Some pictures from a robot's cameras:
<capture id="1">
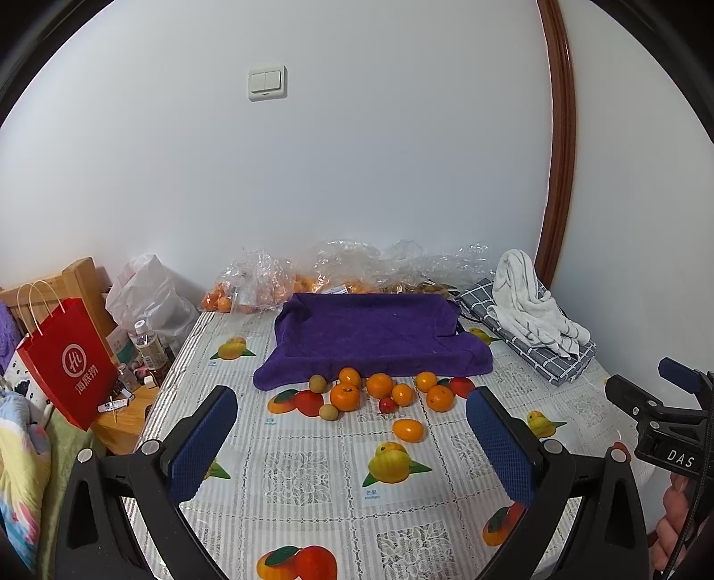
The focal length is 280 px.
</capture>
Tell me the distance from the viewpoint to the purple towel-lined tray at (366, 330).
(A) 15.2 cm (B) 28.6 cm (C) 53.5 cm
(C)
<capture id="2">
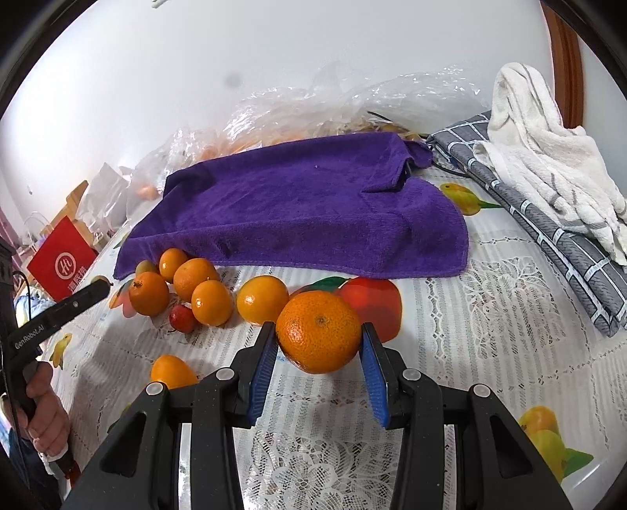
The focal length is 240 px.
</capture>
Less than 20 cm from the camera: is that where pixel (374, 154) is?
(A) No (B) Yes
(A)
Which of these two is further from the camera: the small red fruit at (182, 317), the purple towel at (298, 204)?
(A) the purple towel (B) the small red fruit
(A)
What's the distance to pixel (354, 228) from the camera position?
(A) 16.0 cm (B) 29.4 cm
(A)
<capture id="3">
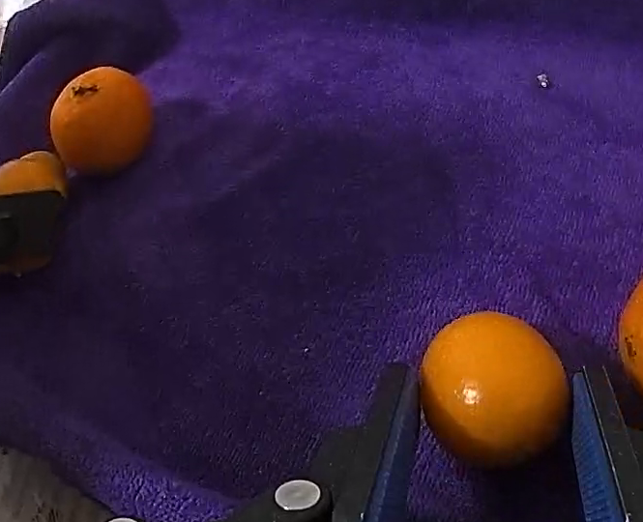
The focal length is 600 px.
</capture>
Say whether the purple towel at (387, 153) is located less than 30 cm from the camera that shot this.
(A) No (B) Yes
(B)
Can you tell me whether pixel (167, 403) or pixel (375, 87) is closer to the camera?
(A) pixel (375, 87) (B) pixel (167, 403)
(B)
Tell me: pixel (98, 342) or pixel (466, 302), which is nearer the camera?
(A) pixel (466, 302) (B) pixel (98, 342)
(A)
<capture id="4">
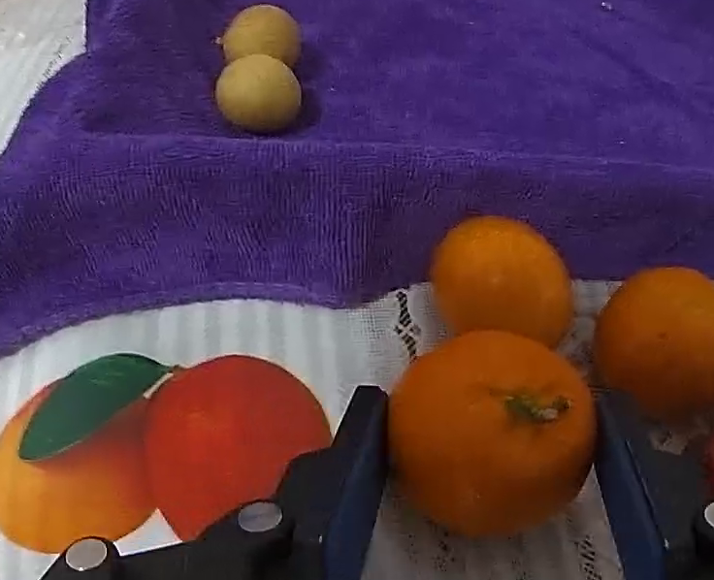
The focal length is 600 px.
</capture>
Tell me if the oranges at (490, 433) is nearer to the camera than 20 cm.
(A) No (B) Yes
(B)
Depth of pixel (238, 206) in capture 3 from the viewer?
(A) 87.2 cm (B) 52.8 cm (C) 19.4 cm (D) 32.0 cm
(C)
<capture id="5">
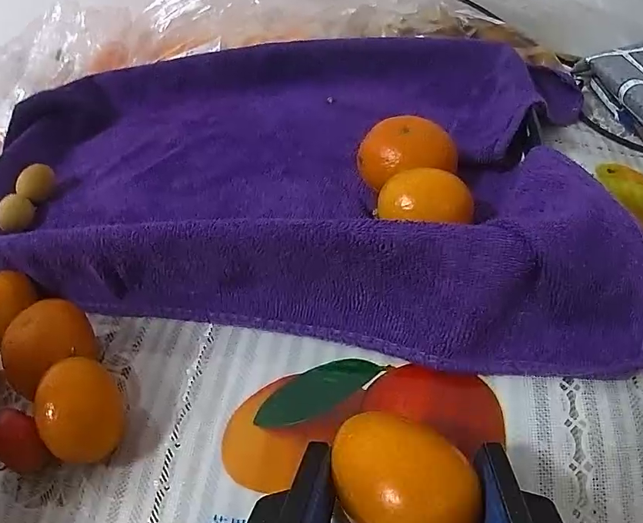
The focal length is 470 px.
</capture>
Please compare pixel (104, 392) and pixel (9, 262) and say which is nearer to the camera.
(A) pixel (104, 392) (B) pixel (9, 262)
(A)
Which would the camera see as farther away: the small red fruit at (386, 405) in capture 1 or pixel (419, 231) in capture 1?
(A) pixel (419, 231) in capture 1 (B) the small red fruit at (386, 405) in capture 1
(A)
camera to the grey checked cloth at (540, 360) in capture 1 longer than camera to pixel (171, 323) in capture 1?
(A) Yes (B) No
(B)
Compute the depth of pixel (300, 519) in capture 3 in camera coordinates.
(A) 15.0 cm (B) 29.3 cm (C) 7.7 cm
(C)
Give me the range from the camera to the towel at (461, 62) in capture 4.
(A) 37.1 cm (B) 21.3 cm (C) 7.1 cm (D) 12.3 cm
(B)
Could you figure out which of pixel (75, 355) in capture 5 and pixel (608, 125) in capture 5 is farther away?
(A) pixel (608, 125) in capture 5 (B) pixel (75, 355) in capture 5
(A)
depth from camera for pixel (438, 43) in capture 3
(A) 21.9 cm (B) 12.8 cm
(A)
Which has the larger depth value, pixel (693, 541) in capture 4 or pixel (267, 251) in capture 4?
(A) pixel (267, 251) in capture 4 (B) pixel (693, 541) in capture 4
(A)
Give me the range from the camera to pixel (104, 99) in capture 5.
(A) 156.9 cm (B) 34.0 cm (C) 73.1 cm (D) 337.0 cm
(B)
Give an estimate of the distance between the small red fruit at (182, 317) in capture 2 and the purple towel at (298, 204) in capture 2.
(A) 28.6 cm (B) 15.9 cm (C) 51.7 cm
(B)
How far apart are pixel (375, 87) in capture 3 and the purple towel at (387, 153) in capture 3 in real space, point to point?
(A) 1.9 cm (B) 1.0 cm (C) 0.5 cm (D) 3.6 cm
(D)
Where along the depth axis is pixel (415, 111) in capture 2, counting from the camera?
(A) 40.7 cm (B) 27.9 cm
(B)
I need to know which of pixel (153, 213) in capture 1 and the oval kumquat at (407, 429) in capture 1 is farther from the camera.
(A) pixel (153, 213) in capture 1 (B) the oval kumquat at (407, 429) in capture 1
(A)
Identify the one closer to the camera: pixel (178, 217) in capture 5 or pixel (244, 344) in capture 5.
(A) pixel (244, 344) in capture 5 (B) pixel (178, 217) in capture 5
(A)
